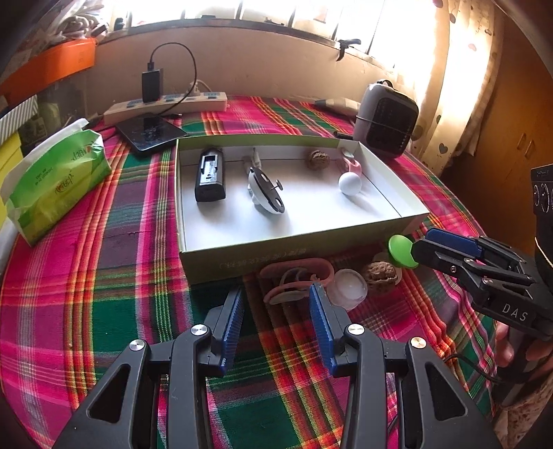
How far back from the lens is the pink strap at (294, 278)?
5.4 in.
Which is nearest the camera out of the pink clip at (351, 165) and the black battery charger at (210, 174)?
The black battery charger.
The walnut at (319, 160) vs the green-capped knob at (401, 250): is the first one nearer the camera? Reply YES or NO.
NO.
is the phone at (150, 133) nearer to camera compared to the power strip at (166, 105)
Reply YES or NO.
YES.
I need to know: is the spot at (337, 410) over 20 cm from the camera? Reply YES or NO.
NO.
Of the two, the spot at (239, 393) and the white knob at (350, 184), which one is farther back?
The white knob at (350, 184).
